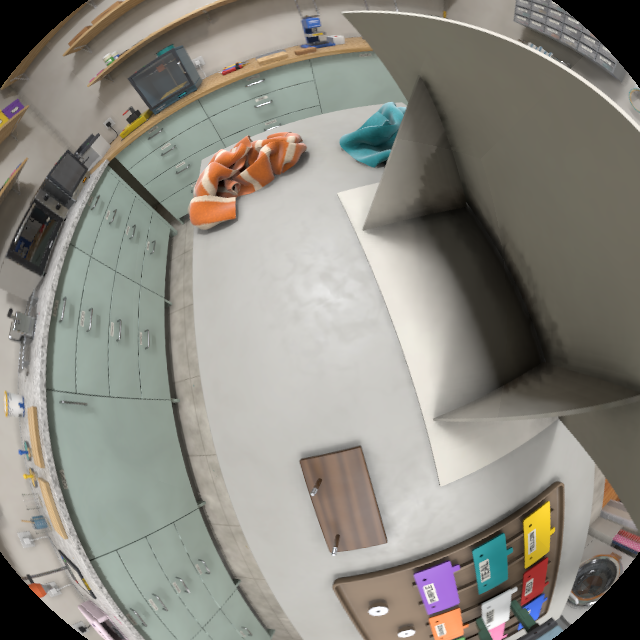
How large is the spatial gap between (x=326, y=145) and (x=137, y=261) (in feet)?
4.333

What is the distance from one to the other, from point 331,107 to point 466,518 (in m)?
1.769

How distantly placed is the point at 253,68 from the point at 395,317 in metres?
1.457

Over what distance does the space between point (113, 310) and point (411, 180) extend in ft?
4.252

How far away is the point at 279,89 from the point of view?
2.855ft

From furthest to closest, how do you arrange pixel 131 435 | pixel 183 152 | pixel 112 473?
pixel 183 152
pixel 131 435
pixel 112 473

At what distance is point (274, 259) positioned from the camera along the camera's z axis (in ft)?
1.040

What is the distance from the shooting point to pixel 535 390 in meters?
0.138

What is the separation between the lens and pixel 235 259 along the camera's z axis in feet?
1.083

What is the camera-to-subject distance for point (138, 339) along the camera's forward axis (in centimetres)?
100.2

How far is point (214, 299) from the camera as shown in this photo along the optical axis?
0.317 metres

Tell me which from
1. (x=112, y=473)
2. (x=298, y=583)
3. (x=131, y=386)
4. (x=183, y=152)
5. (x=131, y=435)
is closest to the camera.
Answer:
(x=298, y=583)

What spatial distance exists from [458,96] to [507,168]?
6.1 cm

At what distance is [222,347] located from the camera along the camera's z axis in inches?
11.58

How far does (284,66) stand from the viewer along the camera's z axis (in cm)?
72.8

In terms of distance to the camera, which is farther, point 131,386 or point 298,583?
point 131,386

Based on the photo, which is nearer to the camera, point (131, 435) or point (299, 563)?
point (299, 563)

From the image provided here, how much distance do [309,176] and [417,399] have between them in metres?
0.374

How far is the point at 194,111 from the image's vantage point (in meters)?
0.825

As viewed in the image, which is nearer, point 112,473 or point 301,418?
point 301,418

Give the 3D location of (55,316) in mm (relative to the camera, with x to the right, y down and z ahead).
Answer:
(-1039, -14, 515)

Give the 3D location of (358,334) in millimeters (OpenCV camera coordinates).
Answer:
(44, 16, 268)

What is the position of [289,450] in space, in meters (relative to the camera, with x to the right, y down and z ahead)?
(-0.035, 0.150, 0.244)
